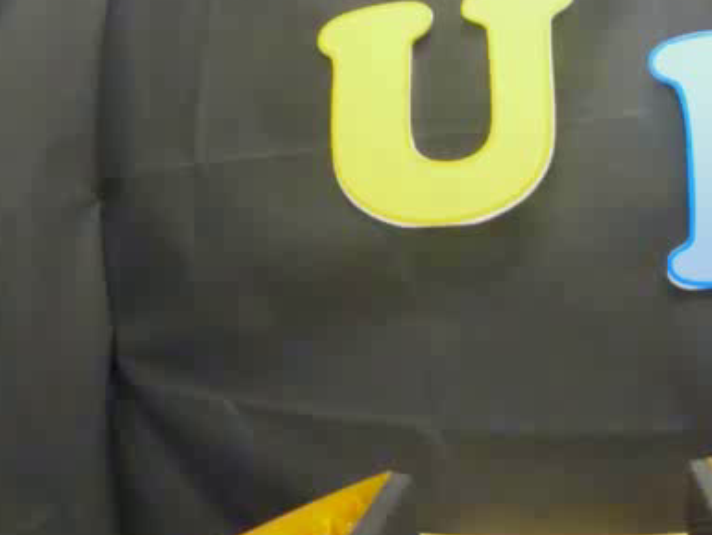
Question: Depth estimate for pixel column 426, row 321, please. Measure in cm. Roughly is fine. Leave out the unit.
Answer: 76

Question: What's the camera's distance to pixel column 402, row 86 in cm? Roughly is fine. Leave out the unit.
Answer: 78

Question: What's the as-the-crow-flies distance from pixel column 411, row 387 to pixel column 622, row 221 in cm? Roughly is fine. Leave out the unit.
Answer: 37

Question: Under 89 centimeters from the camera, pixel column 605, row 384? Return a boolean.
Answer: True

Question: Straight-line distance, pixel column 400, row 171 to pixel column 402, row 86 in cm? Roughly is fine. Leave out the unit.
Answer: 14

